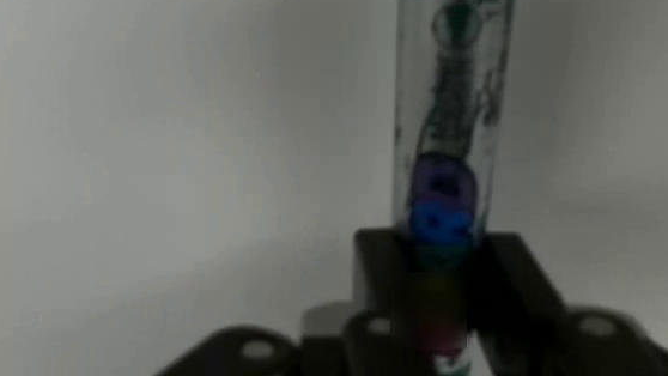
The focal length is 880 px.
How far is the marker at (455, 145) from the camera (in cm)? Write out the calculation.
True size ≈ 1.8 cm
Opposite edges: (395, 142), (496, 148)
Apparent size = √((496 − 395)² + (148 − 142)²) = 101 px
Distance from the camera = focal length × true size / apparent size = 880 × 1.8 / 101 = 15.7 cm
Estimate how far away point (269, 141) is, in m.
0.192
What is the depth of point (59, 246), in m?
0.203
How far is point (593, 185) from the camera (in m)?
0.193
